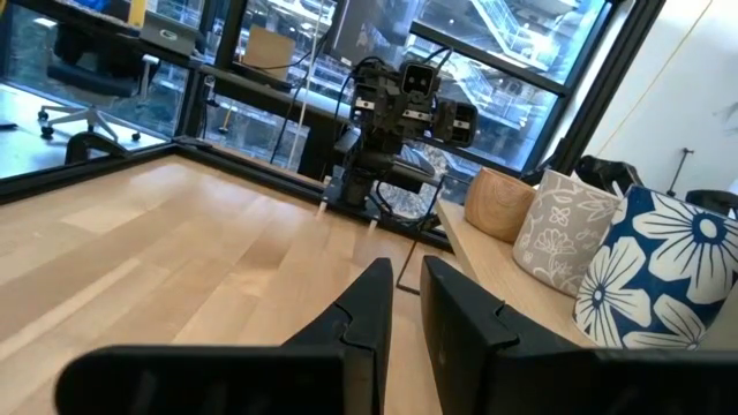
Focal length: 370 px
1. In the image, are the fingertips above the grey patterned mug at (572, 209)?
no
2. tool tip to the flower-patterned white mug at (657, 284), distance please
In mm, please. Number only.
204
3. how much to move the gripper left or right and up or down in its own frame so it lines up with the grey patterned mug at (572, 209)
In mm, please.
right by 158 / down by 50
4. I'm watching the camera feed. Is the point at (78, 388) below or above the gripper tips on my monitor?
below
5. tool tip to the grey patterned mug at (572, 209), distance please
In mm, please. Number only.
258
